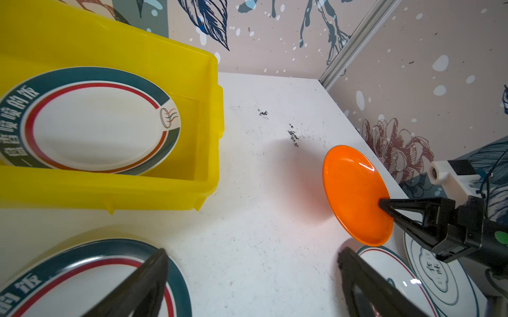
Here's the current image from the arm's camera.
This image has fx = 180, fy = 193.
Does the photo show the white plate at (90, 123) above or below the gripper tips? In the photo, the white plate at (90, 123) is above the gripper tips.
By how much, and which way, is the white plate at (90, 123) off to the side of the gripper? 22.4 cm to the left, approximately.
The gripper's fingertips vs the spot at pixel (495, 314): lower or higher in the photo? In the photo, the gripper's fingertips appear higher than the spot at pixel (495, 314).
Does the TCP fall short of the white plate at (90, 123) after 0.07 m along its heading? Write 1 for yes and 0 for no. 1
